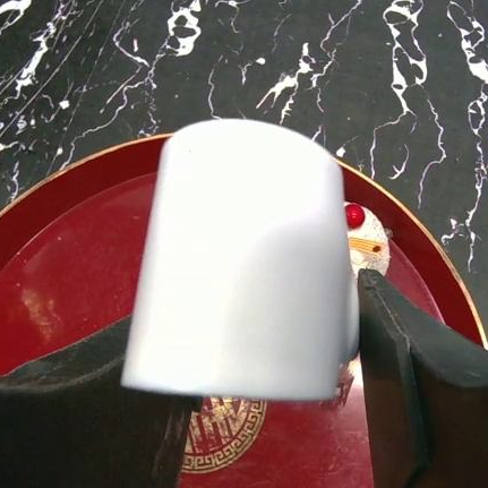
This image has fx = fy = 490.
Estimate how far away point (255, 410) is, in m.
0.258
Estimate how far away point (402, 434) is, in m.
0.080
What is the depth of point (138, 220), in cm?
29.6
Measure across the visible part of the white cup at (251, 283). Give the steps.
Physical size ≈ 5.4 cm
Edge pixels: (234, 396), (275, 126)
Size in pixels = √((275 - 234)² + (396 - 126)²) = 273 px
